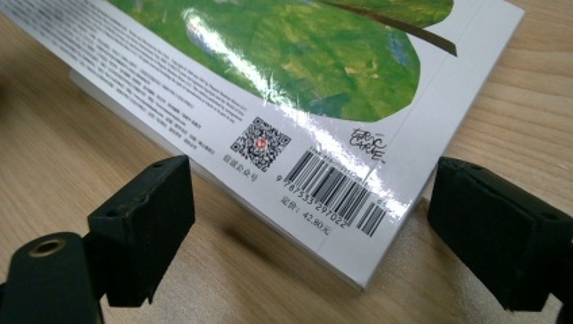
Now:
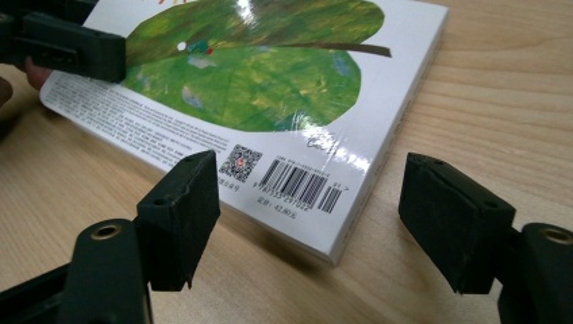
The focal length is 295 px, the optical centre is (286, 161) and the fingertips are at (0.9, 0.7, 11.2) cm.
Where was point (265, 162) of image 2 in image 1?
[294, 151]
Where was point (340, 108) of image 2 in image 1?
[392, 104]
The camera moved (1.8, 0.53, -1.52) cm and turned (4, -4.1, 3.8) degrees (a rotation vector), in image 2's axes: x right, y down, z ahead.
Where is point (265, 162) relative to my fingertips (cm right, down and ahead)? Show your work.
Same point in image 1: (294, 151)
Lens distortion: small
Without the rotation = (294, 151) rotated by (-4, 4.1, -3.8) degrees = (315, 170)
Shift in x = 315 - 265 = 50 px
Pixels from centre = 315 - 286 = 29 px
Depth = (focal length * move right - pixels from centre * move ahead) / shift = (295 * 1.8 - 29 * (-1.52)) / 50 = (531 - (-44.08)) / 50 = 575.08 / 50 = 11.5 cm
Right of the camera = (x - centre x) * depth / focal length = (265 - 286) * 11.5 / 295 = -0.8 cm
Down from the camera = (y - centre y) * depth / focal length = (162 - 161) * 11.5 / 295 = 0.0 cm
Offset = (right, down, depth) - fingertips = (-0.8, 0.0, 11.5) - (0.9, 0.7, 11.2) = (-1.7, -0.7, 0.3) cm
Between the fingers? yes
